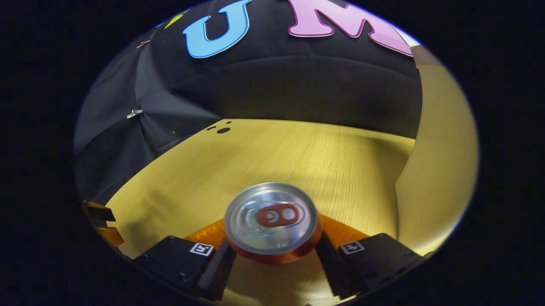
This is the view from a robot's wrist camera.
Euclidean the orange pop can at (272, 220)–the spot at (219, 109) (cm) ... 60
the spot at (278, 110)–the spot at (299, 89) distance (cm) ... 13
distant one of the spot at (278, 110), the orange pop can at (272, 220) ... spot at (278, 110)
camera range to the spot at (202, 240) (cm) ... 8
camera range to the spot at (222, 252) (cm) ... 7
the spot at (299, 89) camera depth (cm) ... 36
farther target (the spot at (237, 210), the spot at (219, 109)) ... spot at (219, 109)
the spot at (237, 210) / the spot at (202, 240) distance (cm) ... 4
